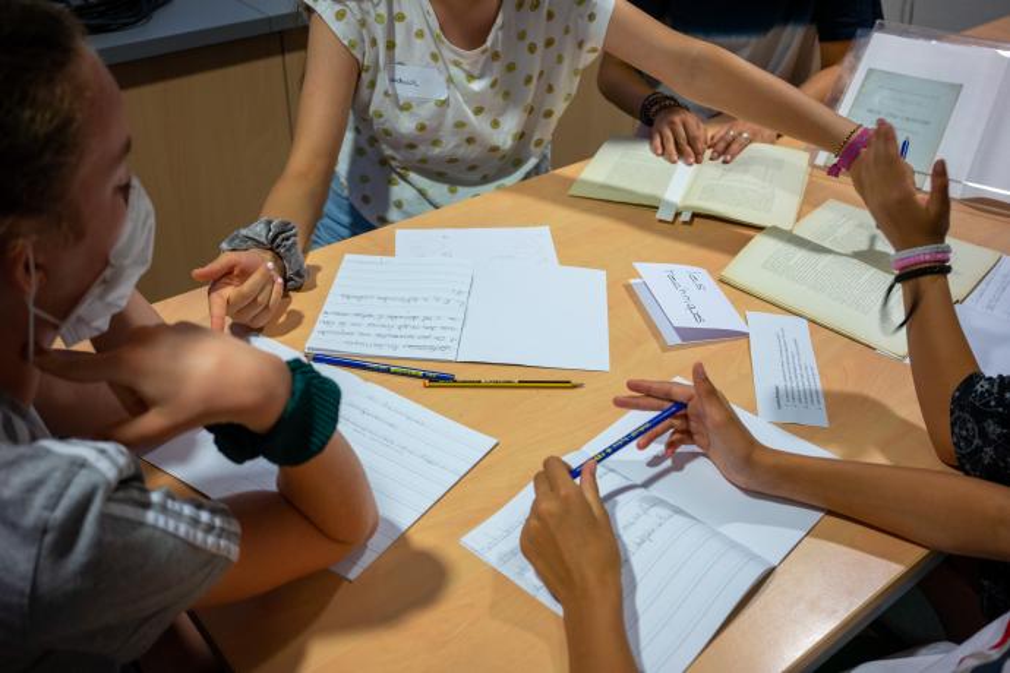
> How far should the jaws open to grab the face mask ear loop?
The face mask ear loop: about 0.4 cm.
> How far should the jaws open to grab the blue pen at (379, 367)?
The blue pen at (379, 367): about 0.8 cm.
> Next: overall length of the blue pen at (379, 367).
Around 12.6 cm, longest side.
> Roughly how long would you say the notebook at (379, 445) is?
close to 26.0 cm
> Tell me: the face mask ear loop or the blue pen at (379, 367), which is nearer the camera?
The face mask ear loop, by the look of it.
